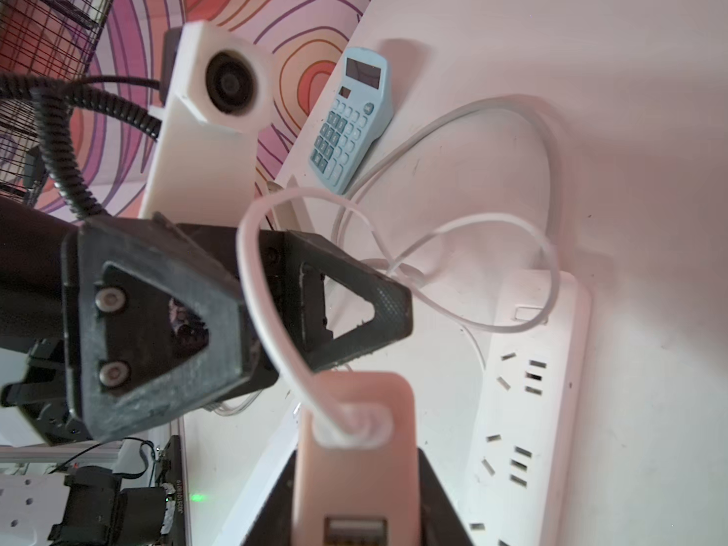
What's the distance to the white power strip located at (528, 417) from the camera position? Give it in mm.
It's about 169 mm away.

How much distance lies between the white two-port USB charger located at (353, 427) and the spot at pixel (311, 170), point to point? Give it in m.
I get 0.466 m.

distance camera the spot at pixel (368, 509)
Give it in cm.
The spot at pixel (368, 509) sits about 6.7 cm away.

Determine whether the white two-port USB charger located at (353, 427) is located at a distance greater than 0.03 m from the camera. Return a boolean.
True

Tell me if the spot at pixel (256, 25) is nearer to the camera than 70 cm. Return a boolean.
True

